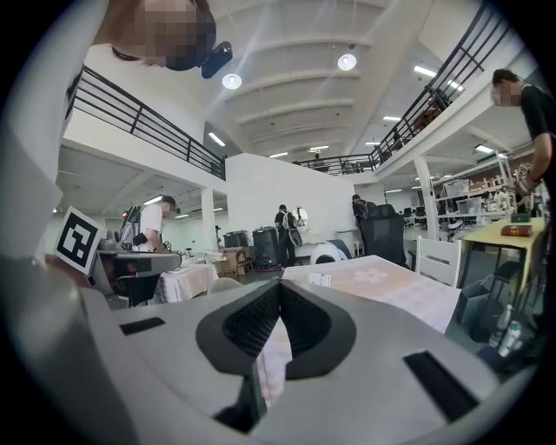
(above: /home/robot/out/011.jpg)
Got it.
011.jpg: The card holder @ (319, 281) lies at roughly 43 centimetres from the camera.
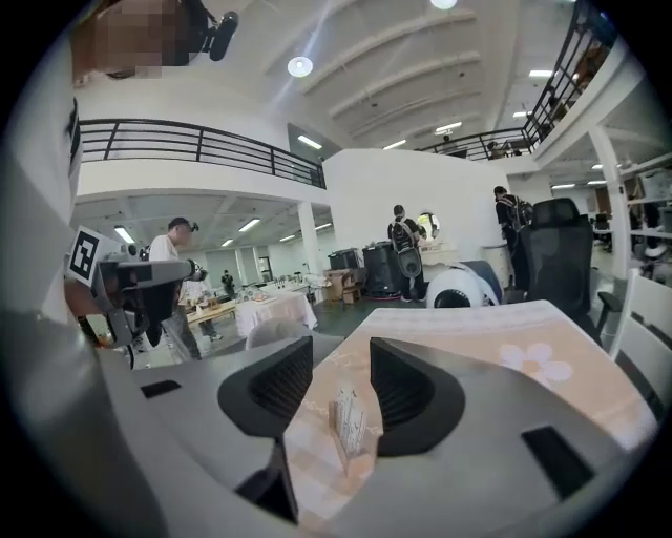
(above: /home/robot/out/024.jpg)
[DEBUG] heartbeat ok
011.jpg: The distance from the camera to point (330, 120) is 529 centimetres.
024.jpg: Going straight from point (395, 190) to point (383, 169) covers 56 centimetres.
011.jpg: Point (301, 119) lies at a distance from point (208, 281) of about 700 centimetres.
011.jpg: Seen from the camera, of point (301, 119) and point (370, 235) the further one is point (301, 119).
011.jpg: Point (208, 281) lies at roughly 157 centimetres from the camera.
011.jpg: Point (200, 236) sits 669 centimetres from the camera.
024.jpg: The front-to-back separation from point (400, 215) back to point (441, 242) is 36 centimetres.
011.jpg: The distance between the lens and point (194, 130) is 319 centimetres.
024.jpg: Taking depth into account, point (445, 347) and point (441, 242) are 299 centimetres apart.
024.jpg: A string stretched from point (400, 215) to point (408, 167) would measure 137 centimetres.
